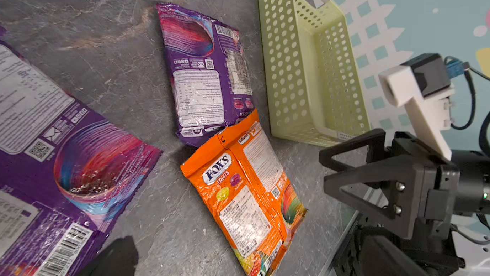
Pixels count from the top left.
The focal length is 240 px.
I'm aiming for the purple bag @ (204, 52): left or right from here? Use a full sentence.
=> To bring the tool in line with the purple bag @ (204, 52), nudge it left.
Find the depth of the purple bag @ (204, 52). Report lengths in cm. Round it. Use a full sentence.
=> The purple bag @ (204, 52) lies at roughly 30 centimetres from the camera.
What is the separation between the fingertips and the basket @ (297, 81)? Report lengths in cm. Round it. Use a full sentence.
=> Right now, the basket @ (297, 81) is 29 centimetres from the gripper tips.
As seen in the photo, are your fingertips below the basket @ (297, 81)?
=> Yes.
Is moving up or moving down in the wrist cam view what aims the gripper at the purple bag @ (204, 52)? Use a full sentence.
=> Seen from the hand camera, aiming at the purple bag @ (204, 52) calls for a shift up.
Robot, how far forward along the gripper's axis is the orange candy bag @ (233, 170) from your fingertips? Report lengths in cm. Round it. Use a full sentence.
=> The forward offset of the orange candy bag @ (233, 170) from the gripper's fingertips along the tool axis is 17 centimetres.
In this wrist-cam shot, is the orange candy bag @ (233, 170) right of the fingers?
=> no
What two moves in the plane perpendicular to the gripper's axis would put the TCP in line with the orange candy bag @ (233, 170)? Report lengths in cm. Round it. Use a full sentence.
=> In the gripper's own frame, pointing the fingers straight at the orange candy bag @ (233, 170) calls for a shift of 1 centimetre to the left and 9 centimetres down.
